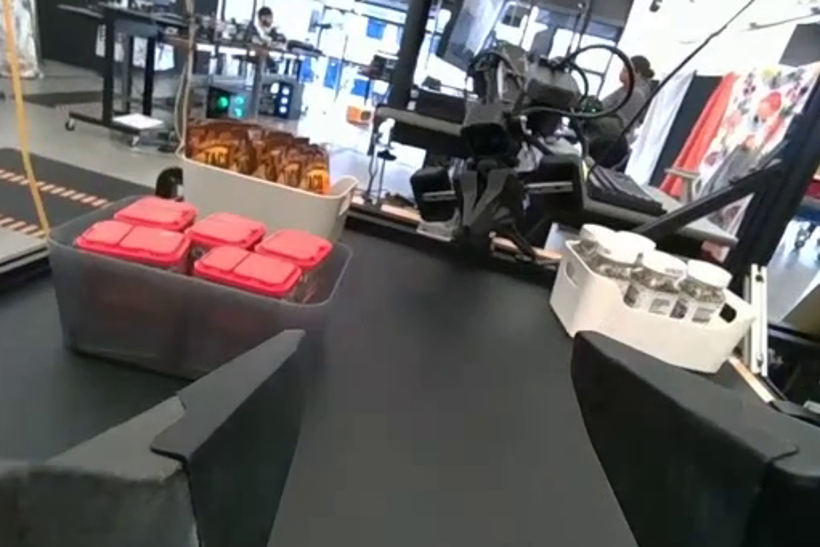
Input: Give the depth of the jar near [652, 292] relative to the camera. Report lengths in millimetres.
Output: 559
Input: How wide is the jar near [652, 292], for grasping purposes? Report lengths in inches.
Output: 2.1
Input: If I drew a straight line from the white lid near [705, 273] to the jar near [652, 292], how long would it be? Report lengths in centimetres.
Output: 7.8
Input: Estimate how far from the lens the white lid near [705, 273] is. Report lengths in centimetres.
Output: 58.1
